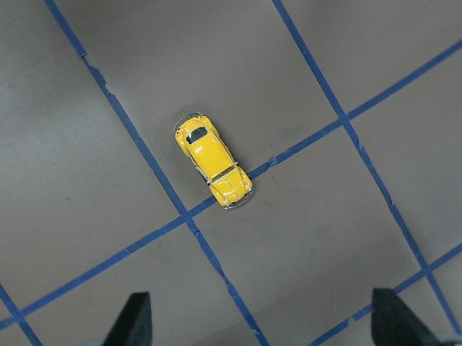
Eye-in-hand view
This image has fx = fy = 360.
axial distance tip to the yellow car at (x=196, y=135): 27 centimeters
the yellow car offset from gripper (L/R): 5 centimeters left
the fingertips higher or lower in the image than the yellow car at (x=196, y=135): Lower
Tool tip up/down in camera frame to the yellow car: Up
